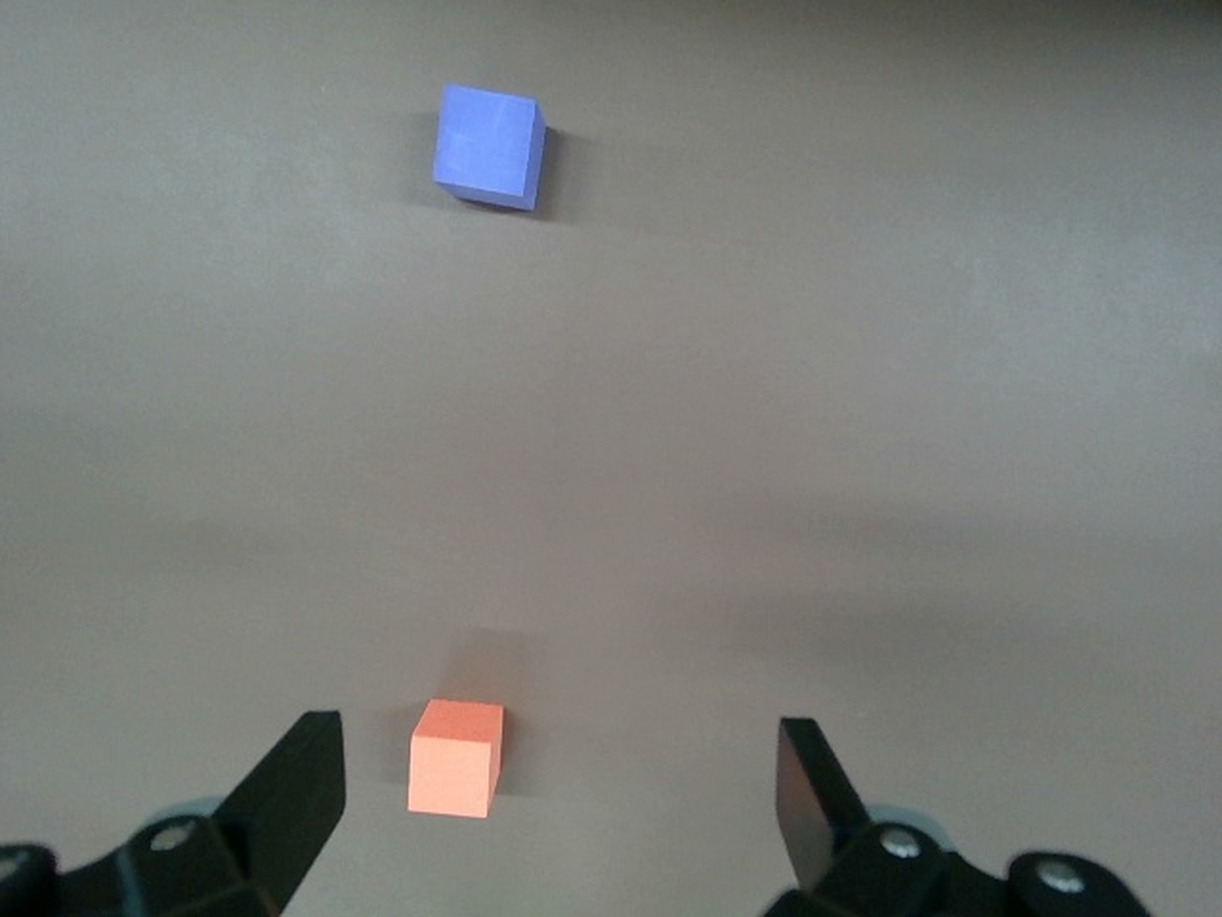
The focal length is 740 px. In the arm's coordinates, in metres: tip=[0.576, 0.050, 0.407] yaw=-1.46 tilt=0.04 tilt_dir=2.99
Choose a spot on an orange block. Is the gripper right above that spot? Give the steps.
Orange block: at (455, 740)
Spot straight below the gripper: (602, 456)
Gap right in the image ~ -0.112 m
Gap up in the image ~ -0.206 m
Image right, in the arm's axes = (cos(yaw), sin(yaw)) = (cos(-1.46), sin(-1.46)) = (0.111, -0.994)
Image up, in the arm's axes = (-sin(yaw), cos(yaw)) = (0.994, 0.111)
Move = gap right * image right + gap up * image up = -0.112 * (0.111, -0.994) + (-0.206) * (0.994, 0.111) = (-0.217, 0.088) m
New position = tip + move = (0.576, 0.050) + (-0.217, 0.088) = (0.359, 0.138) m
Distance to move = sqrt((-0.217)**2 + 0.088**2) = 0.234 m
Lined up (within 0.02 m)? 0.234 >= 0.02, so no
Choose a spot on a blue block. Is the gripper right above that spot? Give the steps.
Blue block: at (489, 132)
Spot straight below the gripper: (602, 456)
Gap right in the image ~ -0.067 m
Gap up in the image ~ 0.220 m
Image right, in the arm's axes = (cos(yaw), sin(yaw)) = (cos(-1.46), sin(-1.46)) = (0.111, -0.994)
Image up, in the arm's axes = (-sin(yaw), cos(yaw)) = (0.994, 0.111)
Move = gap right * image right + gap up * image up = -0.067 * (0.111, -0.994) + 0.220 * (0.994, 0.111) = (0.211, 0.091) m
New position = tip + move = (0.576, 0.050) + (0.211, 0.091) = (0.787, 0.141) m
Distance to move = sqrt(0.211**2 + 0.091**2) = 0.230 m
Lined up (within 0.02 m)? 0.230 >= 0.02, so no
